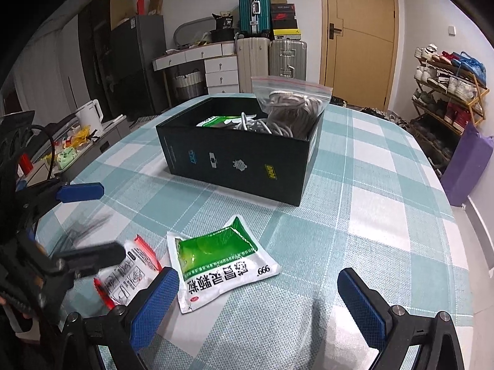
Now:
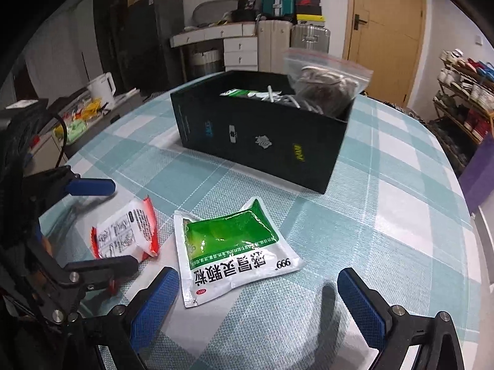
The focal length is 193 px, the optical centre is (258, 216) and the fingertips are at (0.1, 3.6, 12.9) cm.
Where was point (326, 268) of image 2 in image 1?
[303, 271]
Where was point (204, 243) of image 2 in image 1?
[194, 257]
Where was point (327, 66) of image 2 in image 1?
[292, 89]
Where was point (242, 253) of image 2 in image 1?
[227, 263]
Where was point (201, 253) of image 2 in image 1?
[192, 266]
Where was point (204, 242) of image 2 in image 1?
[194, 256]
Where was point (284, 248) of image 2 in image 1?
[263, 256]
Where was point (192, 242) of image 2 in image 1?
[184, 257]
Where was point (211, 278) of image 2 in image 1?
[202, 287]
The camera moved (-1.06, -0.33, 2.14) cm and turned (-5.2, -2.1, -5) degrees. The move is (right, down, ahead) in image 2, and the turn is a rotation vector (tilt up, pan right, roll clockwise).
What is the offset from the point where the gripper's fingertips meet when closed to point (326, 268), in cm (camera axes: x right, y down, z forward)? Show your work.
In image 1: (303, 271)
Lens distortion: too large to triangulate
Depth ≈ 13.0 cm
Right of the camera ≈ 4.9 cm
Down from the camera ≈ 3.8 cm
From the fingertips = (right, down, depth) - fingertips = (4.9, 3.8, 13.0) - (0.1, 3.6, 12.9) = (4.8, 0.2, 0.1) cm
Would closing now pinch that exact spot? maybe
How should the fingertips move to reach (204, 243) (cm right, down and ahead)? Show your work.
In image 1: (194, 257)
Lens distortion: too large to triangulate
Depth ≈ 12.3 cm
Right of the camera ≈ -3.6 cm
Down from the camera ≈ 1.8 cm
From the fingertips = (right, down, depth) - fingertips = (-3.6, 1.8, 12.3) - (0.1, 3.6, 12.9) = (-3.7, -1.8, -0.6) cm
Would closing now pinch that exact spot? no
